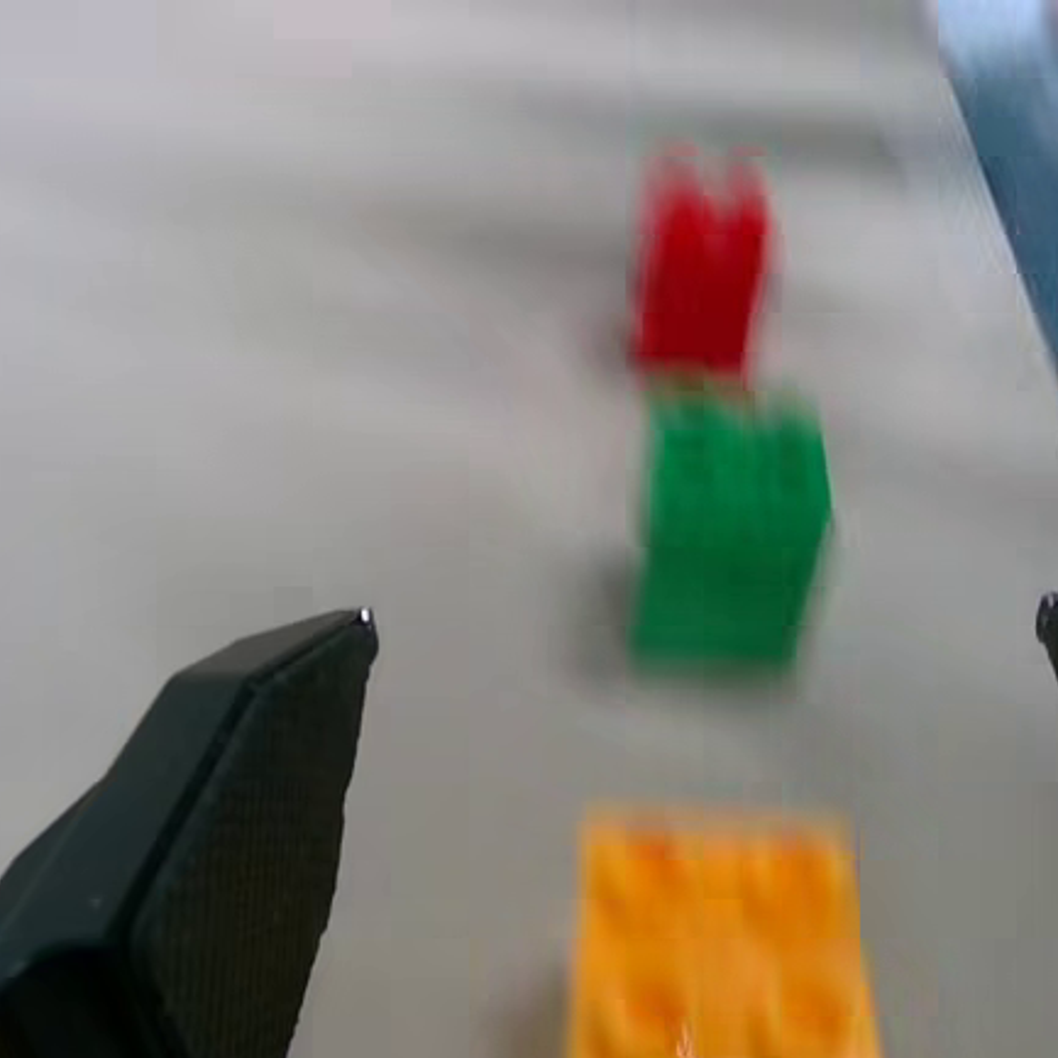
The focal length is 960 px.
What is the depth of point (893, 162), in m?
0.35
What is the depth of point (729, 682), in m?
0.18
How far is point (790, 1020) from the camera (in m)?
0.10
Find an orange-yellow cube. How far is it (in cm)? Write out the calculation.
Location: (719, 1037)
Edges: (572, 992), (868, 992)
Size in pixels = 868 - 572 = 296 px
Physical size: about 3.2 cm
Depth = focal length * physical size / size in pixels = 960 * 3.2 / 296 = 10.4 cm
